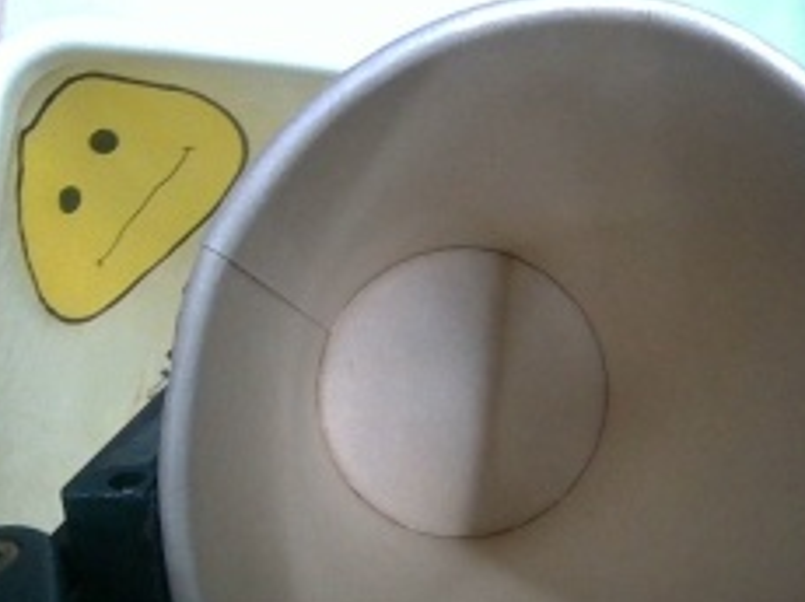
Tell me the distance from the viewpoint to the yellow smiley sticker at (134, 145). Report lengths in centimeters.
About 22.9 cm.
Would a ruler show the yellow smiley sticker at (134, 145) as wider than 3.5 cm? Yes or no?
Yes.
